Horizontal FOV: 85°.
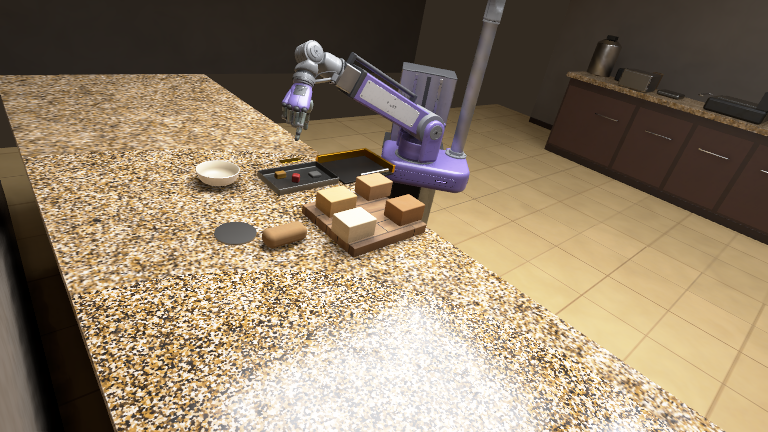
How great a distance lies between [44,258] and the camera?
2178 mm

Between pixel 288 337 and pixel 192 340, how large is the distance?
16.7cm

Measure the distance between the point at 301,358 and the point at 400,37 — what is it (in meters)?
7.597

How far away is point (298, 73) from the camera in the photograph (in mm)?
1213

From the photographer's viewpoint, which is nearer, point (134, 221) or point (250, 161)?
point (134, 221)

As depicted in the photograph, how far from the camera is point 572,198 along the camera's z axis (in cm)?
404.8

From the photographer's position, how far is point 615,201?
13.666ft

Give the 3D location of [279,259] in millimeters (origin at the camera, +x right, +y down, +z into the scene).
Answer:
(-245, 102, 992)

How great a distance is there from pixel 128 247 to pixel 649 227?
4.070 meters

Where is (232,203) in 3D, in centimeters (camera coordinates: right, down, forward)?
(-41.9, -3.5, 117.1)

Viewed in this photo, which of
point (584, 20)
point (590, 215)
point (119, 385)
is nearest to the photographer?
point (119, 385)

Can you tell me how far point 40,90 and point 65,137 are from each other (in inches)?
20.15

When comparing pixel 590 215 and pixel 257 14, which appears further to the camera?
pixel 257 14

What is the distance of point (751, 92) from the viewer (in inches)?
173.86

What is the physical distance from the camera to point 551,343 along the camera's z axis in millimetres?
900

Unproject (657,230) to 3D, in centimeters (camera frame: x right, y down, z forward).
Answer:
(241.5, 12.8, 374.0)

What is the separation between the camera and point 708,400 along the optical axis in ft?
6.881

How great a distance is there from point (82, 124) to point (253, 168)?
2.074 feet

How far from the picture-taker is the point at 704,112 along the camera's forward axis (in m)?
3.983

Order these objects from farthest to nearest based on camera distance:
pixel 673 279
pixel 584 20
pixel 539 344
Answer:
pixel 584 20
pixel 673 279
pixel 539 344

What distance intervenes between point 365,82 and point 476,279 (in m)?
0.710

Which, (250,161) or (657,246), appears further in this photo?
(657,246)

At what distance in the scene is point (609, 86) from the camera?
4542 mm
